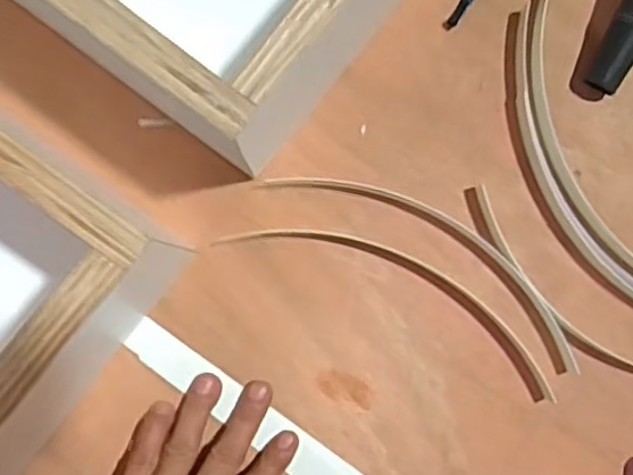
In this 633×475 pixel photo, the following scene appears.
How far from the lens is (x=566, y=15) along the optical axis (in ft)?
1.662

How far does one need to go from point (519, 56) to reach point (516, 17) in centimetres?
2.9

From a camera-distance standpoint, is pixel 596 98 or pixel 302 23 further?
pixel 596 98

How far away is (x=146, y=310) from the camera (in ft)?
1.615

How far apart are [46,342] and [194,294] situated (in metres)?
0.150

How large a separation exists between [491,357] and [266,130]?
8.75 inches

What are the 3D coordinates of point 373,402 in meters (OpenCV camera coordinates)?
(0.040, 0.114, 0.494)

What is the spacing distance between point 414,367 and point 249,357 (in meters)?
0.112

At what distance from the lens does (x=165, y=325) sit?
49.4 cm

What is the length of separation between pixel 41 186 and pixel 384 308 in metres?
0.232

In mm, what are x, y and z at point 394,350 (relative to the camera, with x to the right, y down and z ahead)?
(56, 79, 496)

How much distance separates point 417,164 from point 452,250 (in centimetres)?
6.6

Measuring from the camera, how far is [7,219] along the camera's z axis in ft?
1.570

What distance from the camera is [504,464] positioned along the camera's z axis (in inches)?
19.30

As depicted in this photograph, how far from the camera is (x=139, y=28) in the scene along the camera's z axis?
14.27 inches

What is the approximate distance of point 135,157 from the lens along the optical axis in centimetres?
49.9

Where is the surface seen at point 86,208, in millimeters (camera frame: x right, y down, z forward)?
(-106, -14, 366)

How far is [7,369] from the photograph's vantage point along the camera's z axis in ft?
1.162

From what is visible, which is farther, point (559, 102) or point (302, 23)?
point (559, 102)

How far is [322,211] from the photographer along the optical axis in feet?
1.638

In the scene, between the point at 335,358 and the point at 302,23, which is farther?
the point at 335,358
